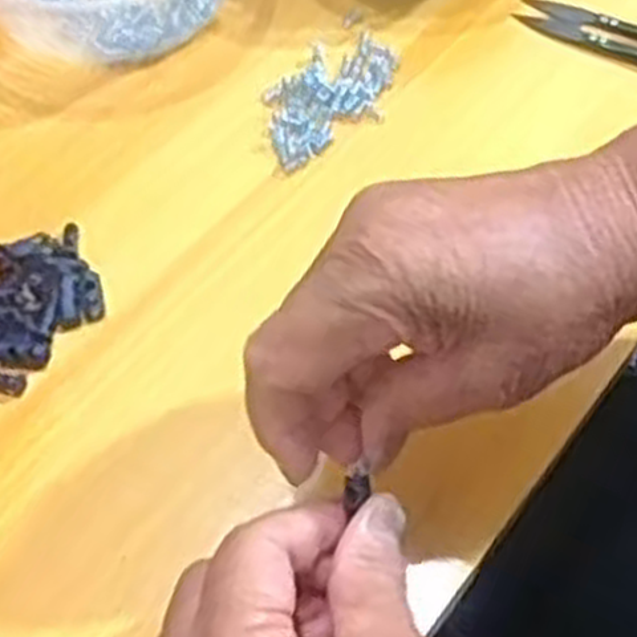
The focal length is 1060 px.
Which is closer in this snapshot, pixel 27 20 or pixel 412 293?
pixel 412 293

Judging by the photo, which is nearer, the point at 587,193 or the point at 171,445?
the point at 587,193

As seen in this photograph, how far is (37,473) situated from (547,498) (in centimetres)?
17.6

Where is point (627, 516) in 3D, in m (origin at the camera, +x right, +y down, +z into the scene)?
(0.106, 0.068, 0.360)

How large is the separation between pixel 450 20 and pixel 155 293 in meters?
0.187

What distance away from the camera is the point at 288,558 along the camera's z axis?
1.015ft

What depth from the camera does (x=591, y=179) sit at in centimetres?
28.7

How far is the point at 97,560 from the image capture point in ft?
1.207

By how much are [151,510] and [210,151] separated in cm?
15.4

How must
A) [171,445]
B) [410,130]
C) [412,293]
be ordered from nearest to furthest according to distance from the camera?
[412,293] < [171,445] < [410,130]

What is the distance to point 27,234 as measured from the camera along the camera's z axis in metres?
0.429

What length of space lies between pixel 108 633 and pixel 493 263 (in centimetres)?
17.7

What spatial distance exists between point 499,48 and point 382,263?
0.234 meters

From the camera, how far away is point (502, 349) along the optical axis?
0.932ft

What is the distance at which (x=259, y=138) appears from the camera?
1.476ft

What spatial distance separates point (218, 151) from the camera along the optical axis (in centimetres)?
45.0

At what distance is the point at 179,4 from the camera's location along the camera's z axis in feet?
1.549

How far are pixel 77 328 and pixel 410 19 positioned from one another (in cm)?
20.4

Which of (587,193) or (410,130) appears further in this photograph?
(410,130)

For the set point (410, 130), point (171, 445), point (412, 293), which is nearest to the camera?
point (412, 293)

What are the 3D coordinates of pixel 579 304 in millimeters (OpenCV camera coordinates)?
(71, -4, 281)

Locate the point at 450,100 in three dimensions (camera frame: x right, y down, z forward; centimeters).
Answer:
(5.8, -9.7, 45.9)

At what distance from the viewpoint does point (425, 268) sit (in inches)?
10.72
